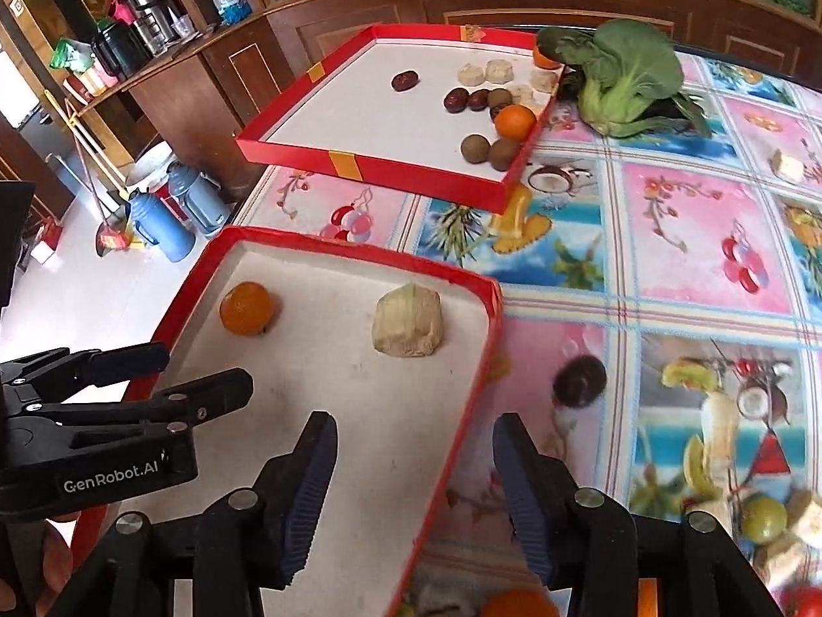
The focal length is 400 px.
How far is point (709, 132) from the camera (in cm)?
24.0
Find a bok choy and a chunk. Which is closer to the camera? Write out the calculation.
Bok choy: at (623, 78), depth ≈ 24.0 cm
Chunk: at (405, 320), depth ≈ 20.0 cm
Compare the depths: 20.0 < 24.0
Closer: chunk
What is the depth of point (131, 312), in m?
1.434
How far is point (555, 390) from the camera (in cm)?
19.5
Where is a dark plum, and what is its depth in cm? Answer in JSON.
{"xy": [579, 381], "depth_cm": 18.1}
